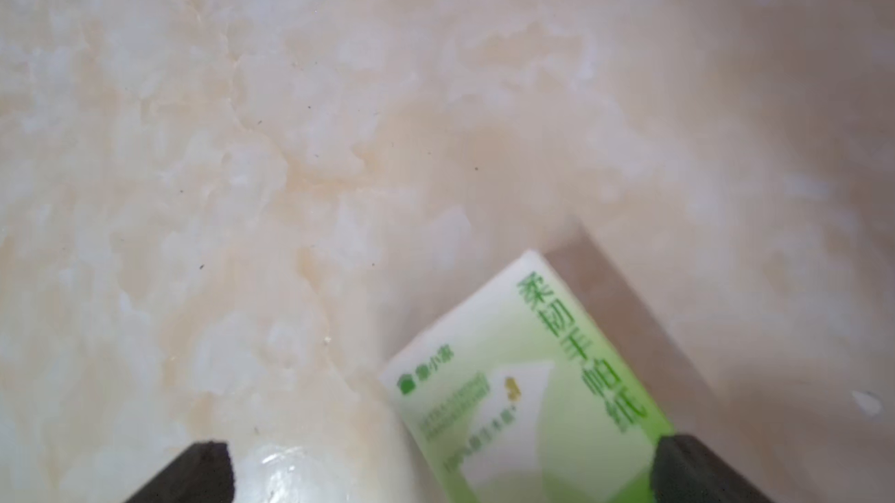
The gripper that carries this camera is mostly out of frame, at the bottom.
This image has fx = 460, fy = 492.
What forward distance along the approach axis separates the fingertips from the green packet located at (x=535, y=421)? 0.6 in
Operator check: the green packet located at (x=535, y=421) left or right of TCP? right
